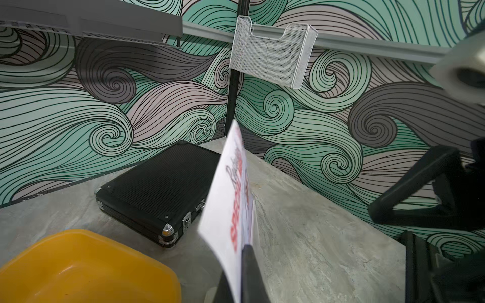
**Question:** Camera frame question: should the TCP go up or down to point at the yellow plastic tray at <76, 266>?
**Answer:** down

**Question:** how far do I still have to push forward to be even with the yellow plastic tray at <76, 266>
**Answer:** 4.7 inches

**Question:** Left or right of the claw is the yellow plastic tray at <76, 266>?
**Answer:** left

